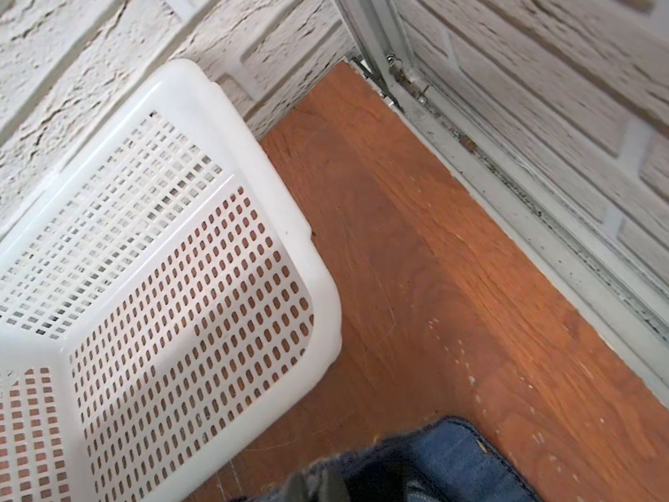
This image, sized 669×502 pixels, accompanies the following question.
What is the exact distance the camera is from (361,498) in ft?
0.823

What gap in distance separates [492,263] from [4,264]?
405 mm

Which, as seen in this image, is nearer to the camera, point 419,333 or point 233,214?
point 419,333

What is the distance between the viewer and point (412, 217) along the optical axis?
31.3cm

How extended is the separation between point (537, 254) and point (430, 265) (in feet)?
0.225

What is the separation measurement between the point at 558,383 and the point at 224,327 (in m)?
0.245

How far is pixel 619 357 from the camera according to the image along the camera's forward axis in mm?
239

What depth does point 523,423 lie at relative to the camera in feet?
0.812

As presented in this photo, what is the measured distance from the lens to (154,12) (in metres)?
0.304

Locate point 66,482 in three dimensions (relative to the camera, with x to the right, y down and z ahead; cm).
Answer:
(-24.1, 19.4, 36.4)

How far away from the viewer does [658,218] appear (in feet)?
0.725

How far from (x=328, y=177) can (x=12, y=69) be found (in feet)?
0.777

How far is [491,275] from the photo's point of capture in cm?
27.8

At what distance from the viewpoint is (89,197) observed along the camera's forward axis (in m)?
0.357

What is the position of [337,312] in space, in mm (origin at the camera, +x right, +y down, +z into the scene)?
(0, 27, 202)

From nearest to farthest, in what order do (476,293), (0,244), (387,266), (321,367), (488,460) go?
(321,367)
(488,460)
(476,293)
(387,266)
(0,244)

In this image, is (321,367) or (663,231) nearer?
(321,367)

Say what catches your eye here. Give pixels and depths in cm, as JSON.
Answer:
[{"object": "white perforated basket", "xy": [126, 304], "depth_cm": 41.4}]
